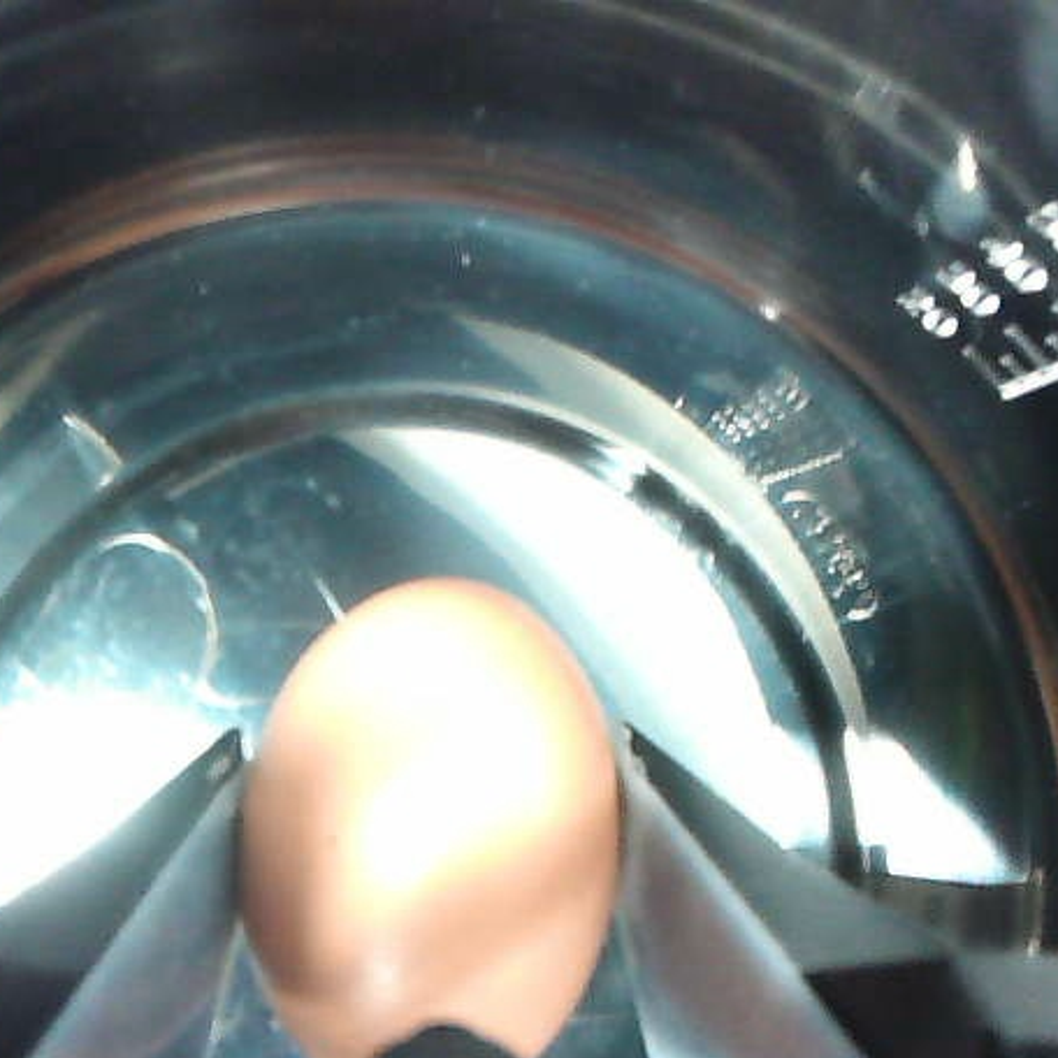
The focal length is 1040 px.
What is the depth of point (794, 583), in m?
0.170
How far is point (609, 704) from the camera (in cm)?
18.2
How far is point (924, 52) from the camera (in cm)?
9.3
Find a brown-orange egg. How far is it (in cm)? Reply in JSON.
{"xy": [432, 792], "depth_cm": 10.9}
